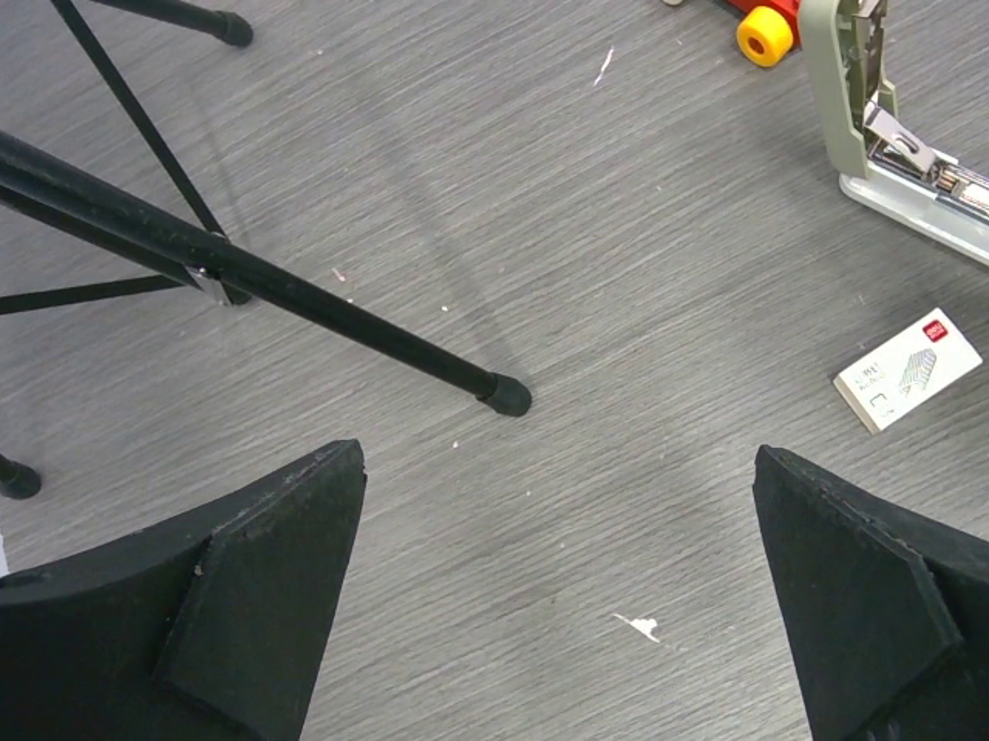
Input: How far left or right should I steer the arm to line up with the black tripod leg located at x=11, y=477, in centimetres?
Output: Left by 30.0 cm
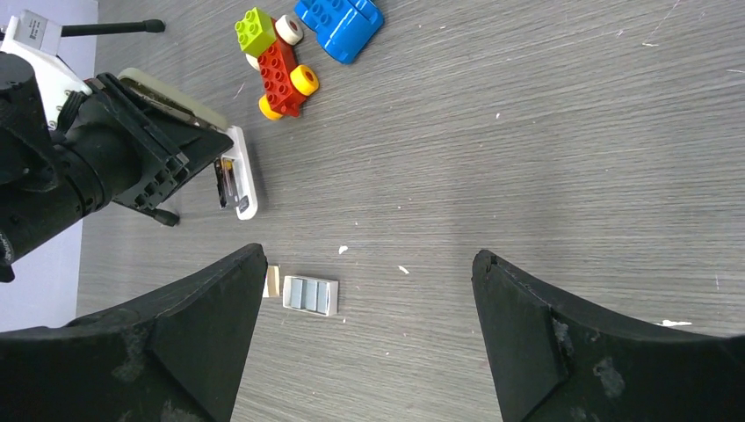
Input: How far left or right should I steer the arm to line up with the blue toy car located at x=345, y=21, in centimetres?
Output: Left by 2.2 cm
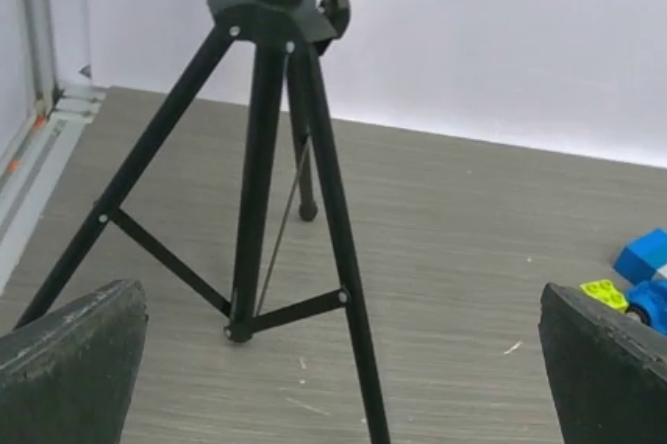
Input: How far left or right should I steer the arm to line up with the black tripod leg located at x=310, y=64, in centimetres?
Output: Left by 1.9 cm
